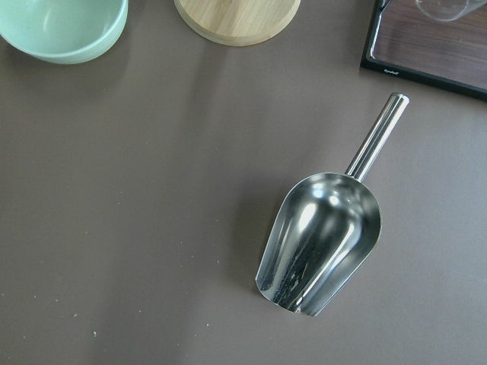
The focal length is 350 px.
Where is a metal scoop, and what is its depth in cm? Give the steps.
Location: (319, 243)
Endpoints: (278, 304), (407, 97)
Size in pixels = √((407 - 278)² + (304 - 97)²) = 244 px
Physical size ≈ 23.5 cm
Depth = focal length · physical size / size in pixels = 350 · 23.5 / 244 = 33.7 cm
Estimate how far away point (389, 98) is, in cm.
33.8
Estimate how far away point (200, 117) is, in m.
0.384
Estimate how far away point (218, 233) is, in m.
0.367
